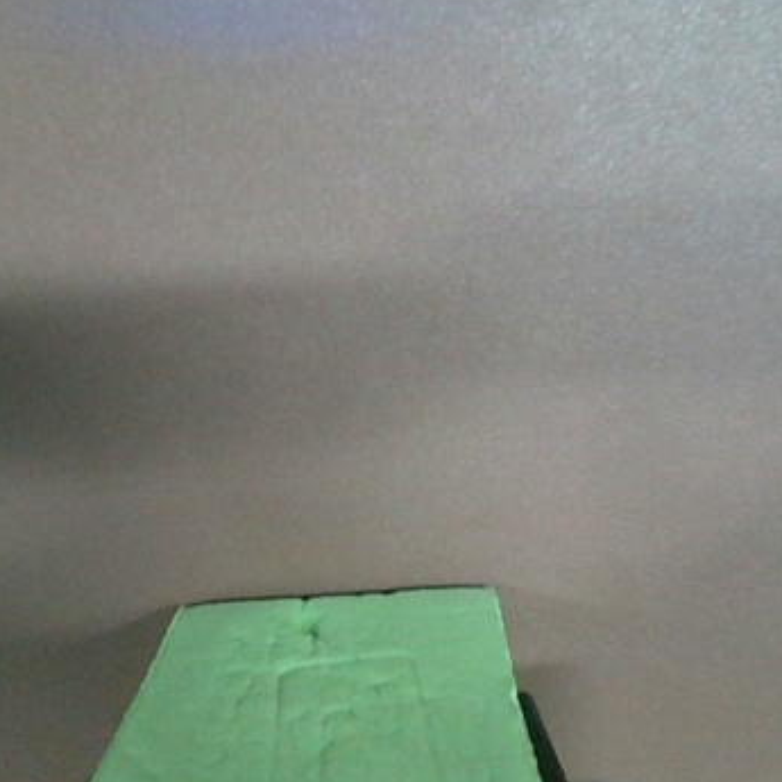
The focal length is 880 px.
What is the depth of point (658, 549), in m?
0.161
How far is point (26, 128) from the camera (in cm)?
14.1
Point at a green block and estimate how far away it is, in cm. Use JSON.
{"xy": [313, 780], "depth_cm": 11.3}
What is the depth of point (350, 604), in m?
0.157
